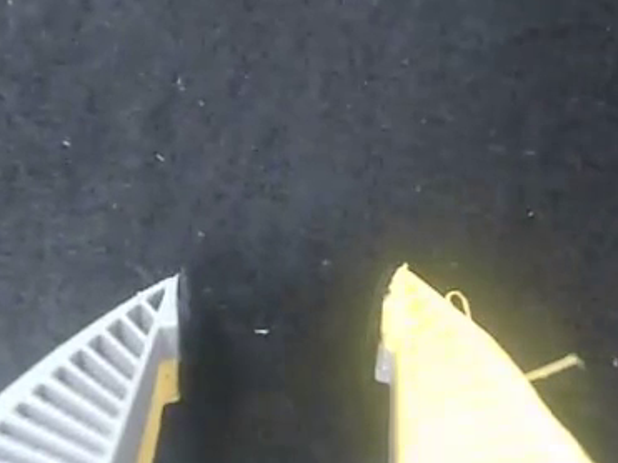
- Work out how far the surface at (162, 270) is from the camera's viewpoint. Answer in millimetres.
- 129 mm
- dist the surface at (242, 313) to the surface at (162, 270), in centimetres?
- 1.6 cm
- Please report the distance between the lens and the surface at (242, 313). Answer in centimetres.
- 13.1 cm
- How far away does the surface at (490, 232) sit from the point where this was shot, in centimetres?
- 13.7 cm
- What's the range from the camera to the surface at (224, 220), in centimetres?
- 13.0 cm
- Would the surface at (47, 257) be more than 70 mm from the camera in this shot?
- yep
